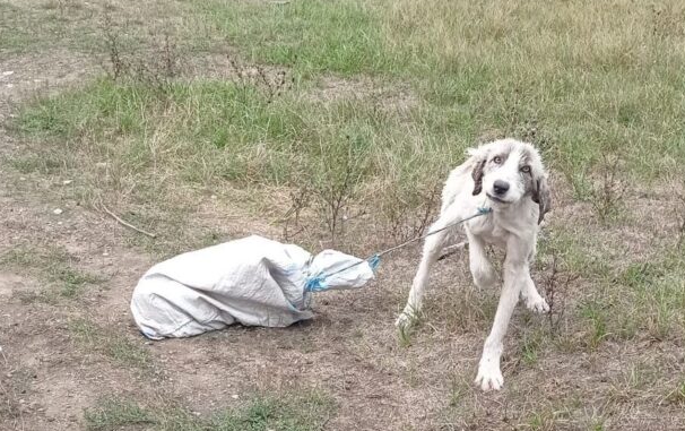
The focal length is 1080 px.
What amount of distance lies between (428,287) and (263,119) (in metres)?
2.16

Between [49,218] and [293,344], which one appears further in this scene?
[49,218]

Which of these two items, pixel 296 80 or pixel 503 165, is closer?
pixel 503 165

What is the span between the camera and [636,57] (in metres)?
7.86

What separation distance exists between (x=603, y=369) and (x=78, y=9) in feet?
21.9

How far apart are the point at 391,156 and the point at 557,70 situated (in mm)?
2135

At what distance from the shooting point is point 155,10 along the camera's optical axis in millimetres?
9475

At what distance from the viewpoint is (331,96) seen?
23.6 feet

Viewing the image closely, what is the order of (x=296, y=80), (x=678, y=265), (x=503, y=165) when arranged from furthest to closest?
(x=296, y=80) > (x=678, y=265) > (x=503, y=165)

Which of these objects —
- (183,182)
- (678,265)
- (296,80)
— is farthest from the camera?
(296,80)

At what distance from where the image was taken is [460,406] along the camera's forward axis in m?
3.88

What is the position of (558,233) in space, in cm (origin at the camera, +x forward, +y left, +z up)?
(519, -104, -9)

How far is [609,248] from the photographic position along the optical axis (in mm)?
5041

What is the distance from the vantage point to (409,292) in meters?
4.65

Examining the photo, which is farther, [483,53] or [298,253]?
[483,53]

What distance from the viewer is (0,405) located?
3.77 metres

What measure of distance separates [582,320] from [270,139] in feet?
8.49

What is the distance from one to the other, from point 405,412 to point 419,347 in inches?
18.7

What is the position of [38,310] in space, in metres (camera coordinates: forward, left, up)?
(4.49, 1.24, -0.39)

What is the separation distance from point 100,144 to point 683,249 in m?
3.31

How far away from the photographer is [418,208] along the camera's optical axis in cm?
555

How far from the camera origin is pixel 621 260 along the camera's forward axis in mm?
4914

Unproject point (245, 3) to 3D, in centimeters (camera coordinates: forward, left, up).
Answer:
(984, 88, 193)
